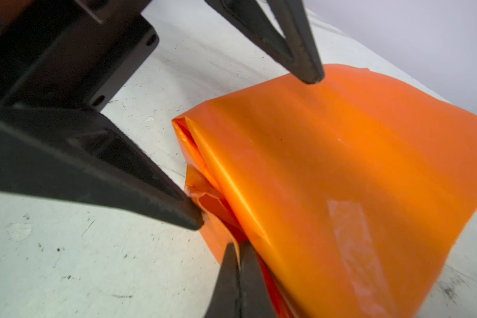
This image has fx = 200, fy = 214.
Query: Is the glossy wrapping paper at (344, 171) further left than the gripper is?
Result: no
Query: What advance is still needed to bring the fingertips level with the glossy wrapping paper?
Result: 3.4 cm or so.
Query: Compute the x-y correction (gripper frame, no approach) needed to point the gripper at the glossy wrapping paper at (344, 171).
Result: Shift 6.2 cm right and 2.1 cm up.
